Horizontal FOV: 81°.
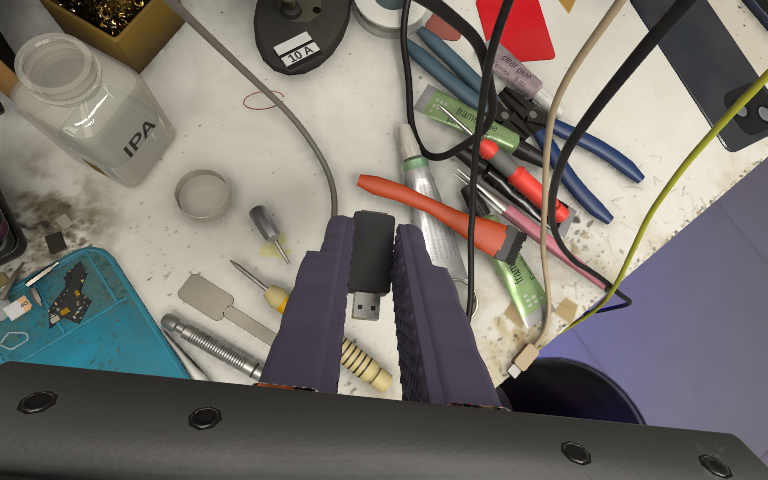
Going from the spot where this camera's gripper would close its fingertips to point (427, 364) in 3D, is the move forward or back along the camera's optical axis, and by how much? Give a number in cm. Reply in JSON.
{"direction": "back", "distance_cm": 10.1}

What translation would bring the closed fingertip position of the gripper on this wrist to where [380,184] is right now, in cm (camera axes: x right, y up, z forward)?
(0.3, 3.9, 9.1)

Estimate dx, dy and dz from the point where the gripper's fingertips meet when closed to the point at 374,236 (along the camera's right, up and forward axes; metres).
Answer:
(0.001, 0.004, 0.002)

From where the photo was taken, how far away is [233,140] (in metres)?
0.307

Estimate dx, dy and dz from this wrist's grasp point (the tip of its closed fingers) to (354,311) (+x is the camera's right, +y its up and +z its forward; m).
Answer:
(-0.008, -0.030, -0.008)

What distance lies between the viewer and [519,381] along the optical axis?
933 mm

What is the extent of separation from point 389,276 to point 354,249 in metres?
0.020

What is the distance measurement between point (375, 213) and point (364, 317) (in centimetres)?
4.9

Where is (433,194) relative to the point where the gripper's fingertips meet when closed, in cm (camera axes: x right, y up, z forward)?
(3.9, 3.3, 9.9)

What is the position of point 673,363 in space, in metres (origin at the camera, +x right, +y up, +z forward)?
(0.733, -0.313, 1.136)

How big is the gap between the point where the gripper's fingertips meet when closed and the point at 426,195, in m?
0.109

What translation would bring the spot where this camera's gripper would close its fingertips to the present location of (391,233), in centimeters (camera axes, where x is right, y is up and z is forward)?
(0.9, 0.5, 0.4)

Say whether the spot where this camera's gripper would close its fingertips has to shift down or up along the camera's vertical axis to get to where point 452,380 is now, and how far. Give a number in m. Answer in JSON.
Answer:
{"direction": "down", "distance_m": 0.030}

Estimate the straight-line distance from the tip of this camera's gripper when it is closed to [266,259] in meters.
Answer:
0.109

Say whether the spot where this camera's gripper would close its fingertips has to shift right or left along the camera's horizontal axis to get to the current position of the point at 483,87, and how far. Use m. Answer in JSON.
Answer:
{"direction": "right", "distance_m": 0.053}

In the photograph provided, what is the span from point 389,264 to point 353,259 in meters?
0.017

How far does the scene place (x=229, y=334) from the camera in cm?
27.6

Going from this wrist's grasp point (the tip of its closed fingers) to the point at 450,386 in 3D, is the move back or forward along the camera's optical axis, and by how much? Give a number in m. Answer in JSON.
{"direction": "back", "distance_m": 0.109}

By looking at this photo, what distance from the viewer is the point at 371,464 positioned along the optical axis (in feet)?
0.211

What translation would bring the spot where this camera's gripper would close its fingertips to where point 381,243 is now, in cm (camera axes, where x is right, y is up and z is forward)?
(0.4, 0.0, 0.2)
